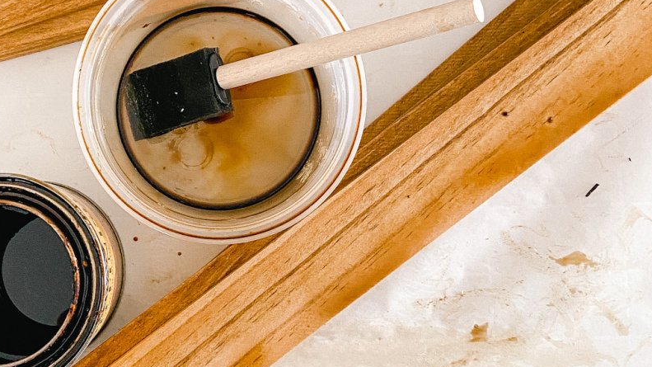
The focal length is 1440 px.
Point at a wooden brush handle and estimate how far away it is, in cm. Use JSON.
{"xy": [352, 43], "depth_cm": 44.6}
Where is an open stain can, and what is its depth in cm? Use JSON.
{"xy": [0, 282], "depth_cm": 54.9}
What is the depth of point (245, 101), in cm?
51.3
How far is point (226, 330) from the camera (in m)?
0.547
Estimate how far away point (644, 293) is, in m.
0.580
